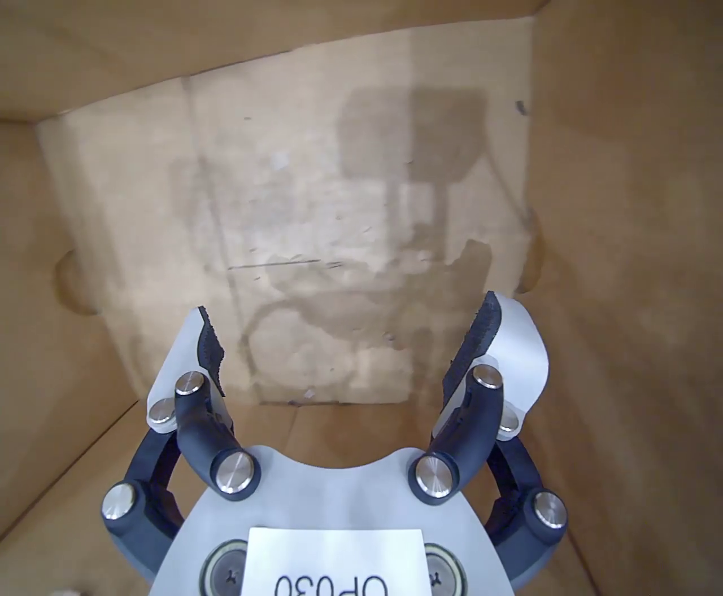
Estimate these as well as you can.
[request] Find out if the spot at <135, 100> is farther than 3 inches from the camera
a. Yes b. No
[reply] a
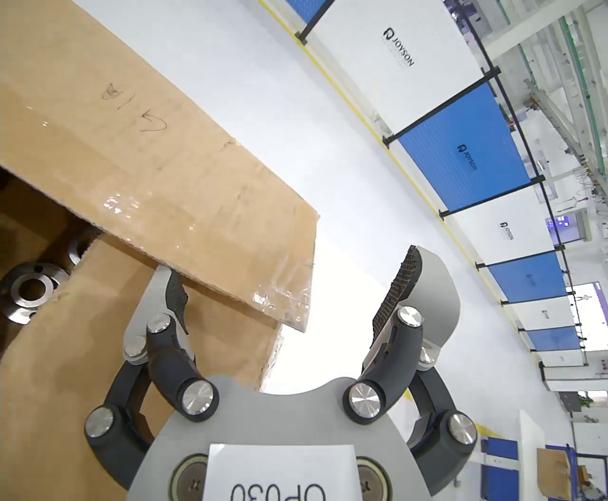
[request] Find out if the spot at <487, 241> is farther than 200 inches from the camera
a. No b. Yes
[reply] a
